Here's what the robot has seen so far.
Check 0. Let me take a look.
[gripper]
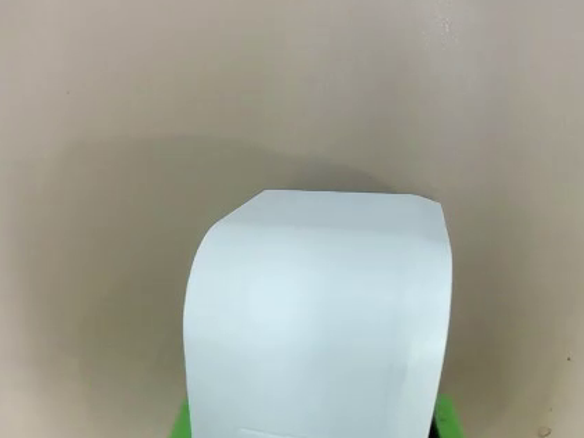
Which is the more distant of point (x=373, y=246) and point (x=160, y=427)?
point (x=160, y=427)
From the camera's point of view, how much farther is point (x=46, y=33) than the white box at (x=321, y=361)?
7.5 cm
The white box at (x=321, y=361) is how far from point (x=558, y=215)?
8.4 cm
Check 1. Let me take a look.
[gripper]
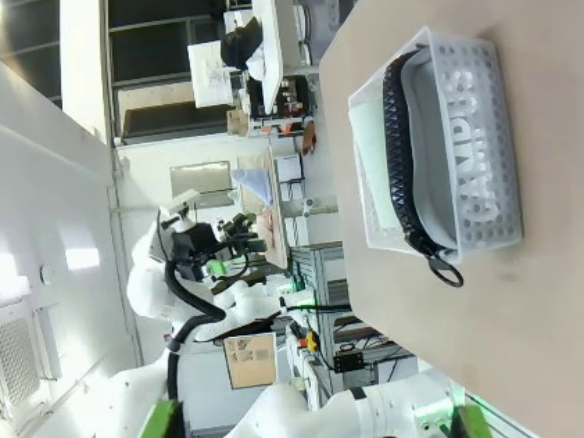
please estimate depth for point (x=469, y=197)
43.1 cm
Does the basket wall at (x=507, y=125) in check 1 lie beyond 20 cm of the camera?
yes
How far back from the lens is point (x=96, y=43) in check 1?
474.1 cm
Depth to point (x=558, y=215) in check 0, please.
12.4 cm
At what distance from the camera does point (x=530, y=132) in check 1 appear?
42.6 cm
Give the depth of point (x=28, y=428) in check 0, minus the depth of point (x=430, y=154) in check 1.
-23.3 cm
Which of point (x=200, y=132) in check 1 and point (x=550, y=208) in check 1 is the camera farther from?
point (x=200, y=132) in check 1
